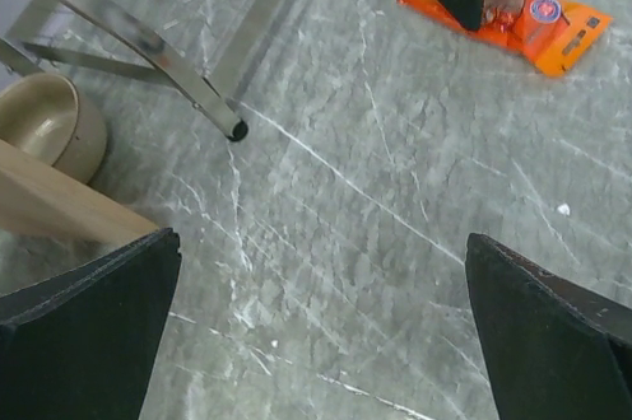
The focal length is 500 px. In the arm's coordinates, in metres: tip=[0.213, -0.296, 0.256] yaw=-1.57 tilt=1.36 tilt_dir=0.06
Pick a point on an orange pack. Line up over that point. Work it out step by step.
Orange pack: at (551, 28)
Going straight down, the gripper lands at: (433, 356)
Offset right in the picture ≈ 0.119 m
Offset up in the picture ≈ 0.250 m
Picture right, in the arm's axes = (cos(yaw), sin(yaw)) = (cos(-1.57), sin(-1.57)) = (0.001, -1.000)
Picture up, in the arm's axes = (-sin(yaw), cos(yaw)) = (1.000, 0.001)
Move = offset right * picture right + offset up * picture up = 0.119 * (0.001, -1.000) + 0.250 * (1.000, 0.001) = (0.250, -0.119) m
New position = tip + move = (0.213, -0.296) + (0.250, -0.119) = (0.463, -0.415) m
Distance to move = sqrt(0.250^2 + (-0.119)^2) = 0.277 m
Lined up already (within 0.02 m)? 0.277 >= 0.02, so no
